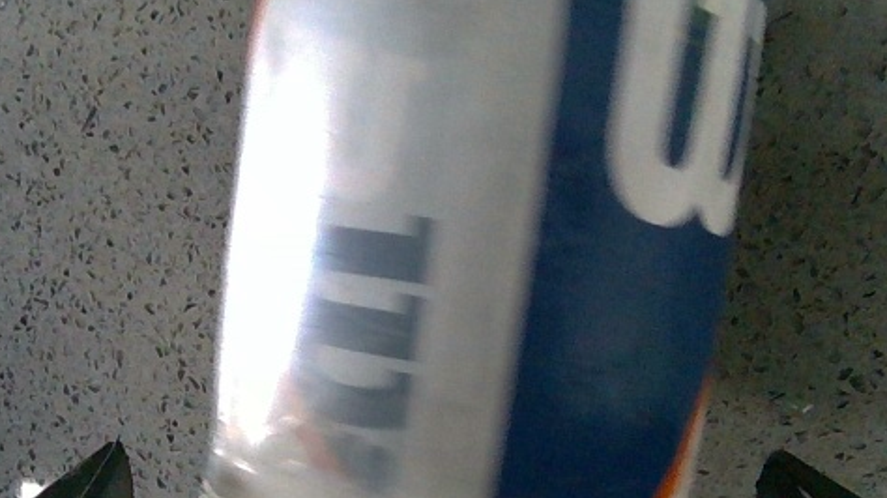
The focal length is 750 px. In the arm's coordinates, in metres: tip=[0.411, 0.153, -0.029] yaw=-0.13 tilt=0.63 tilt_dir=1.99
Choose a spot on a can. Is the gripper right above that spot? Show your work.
Can: pixel (498, 274)
Spot straight below the gripper: (425, 468)
Error right in the picture ~ 0.014 m
Error up in the picture ~ 0.026 m
Picture right, in the arm's axes = (cos(yaw), sin(yaw)) = (cos(-0.13), sin(-0.13)) = (0.992, -0.130)
Picture up, in the arm's axes = (-sin(yaw), cos(yaw)) = (0.130, 0.992)
Move = error right * picture right + error up * picture up = 0.014 * (0.992, -0.130) + 0.026 * (0.130, 0.992) = (0.017, 0.024) m
Goal = tip + move = (0.411, 0.153) + (0.017, 0.024) = (0.428, 0.177) m
Length of the move = sqrt(0.017**2 + 0.024**2) = 0.029 m
Lined up (within 0.02 m)? 0.029 >= 0.02, so no
